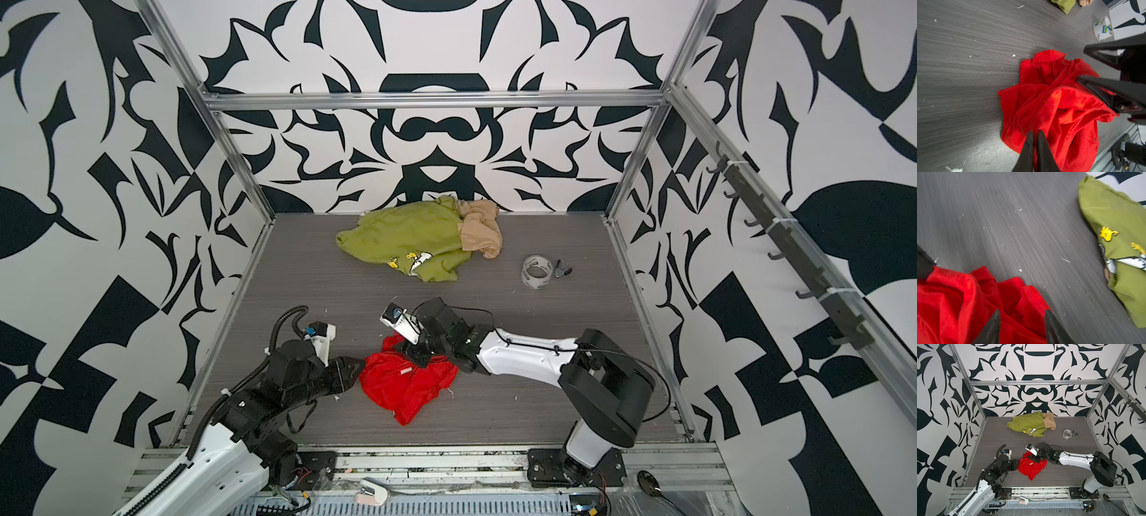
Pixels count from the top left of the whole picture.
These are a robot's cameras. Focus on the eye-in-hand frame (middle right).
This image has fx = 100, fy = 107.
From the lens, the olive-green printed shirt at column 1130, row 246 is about 201 millimetres away.
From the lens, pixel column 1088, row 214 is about 267 millimetres away.
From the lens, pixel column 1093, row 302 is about 217 millimetres away.
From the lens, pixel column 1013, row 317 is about 159 millimetres away.
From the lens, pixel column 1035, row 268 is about 222 millimetres away.
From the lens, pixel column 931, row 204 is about 237 millimetres away.
